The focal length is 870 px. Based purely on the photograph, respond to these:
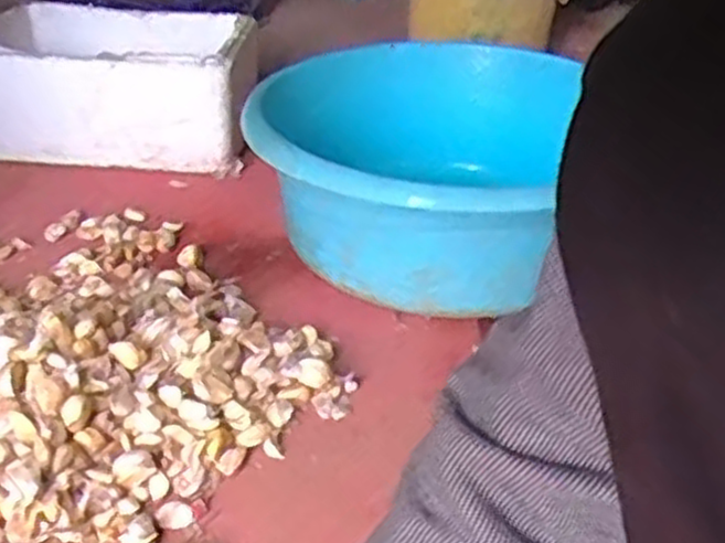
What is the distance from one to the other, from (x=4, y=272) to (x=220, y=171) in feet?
0.99

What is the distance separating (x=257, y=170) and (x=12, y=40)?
14.67 inches

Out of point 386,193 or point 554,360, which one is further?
point 386,193

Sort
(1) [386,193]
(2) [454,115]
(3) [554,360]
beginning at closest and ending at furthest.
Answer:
(3) [554,360], (1) [386,193], (2) [454,115]

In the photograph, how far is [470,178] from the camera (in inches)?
38.89

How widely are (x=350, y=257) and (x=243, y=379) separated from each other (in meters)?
0.16

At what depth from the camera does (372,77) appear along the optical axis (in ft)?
3.12

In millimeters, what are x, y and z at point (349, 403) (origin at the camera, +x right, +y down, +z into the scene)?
(-11, 105, 691)

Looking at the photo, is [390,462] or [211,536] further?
[390,462]

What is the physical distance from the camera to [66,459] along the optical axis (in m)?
0.56

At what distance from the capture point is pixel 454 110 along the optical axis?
98.6 cm

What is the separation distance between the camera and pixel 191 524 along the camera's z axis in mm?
577

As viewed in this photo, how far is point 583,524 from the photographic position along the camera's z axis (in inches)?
13.35

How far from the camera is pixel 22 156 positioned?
1.06 m

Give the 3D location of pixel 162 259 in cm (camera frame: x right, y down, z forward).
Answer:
(-19.9, -1.2, 85.1)

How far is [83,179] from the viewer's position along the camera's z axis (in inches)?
40.33

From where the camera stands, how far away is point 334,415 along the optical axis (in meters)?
0.68

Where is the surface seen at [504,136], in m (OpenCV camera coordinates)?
(0.160, -0.152, 1.002)

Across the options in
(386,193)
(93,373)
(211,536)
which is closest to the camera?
(211,536)

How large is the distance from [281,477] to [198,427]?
0.07 m

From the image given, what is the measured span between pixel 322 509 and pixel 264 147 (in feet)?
1.06

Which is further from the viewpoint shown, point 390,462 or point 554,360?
point 390,462

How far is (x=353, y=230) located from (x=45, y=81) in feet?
1.71
